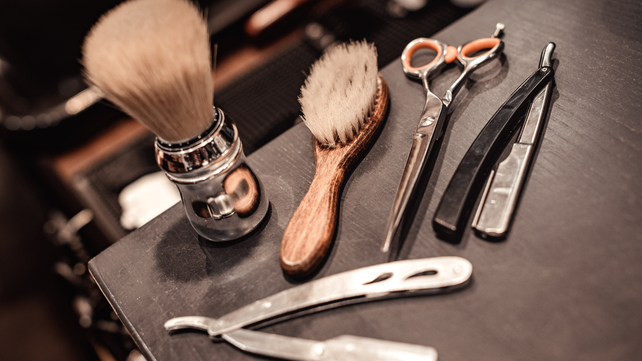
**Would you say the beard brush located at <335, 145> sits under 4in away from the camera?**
no

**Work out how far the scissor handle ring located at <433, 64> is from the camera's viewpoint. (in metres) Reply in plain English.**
The scissor handle ring located at <433, 64> sits 0.288m from the camera.

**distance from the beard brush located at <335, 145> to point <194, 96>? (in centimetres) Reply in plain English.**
The straight-line distance between the beard brush located at <335, 145> and point <194, 96> is 8.2cm.

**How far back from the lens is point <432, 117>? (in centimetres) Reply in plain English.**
In camera coordinates, point <432, 117> has a depth of 25.5cm.

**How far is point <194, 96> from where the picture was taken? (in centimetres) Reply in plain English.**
Point <194, 96> has a depth from the camera of 20.8cm.

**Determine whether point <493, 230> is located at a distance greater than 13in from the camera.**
no

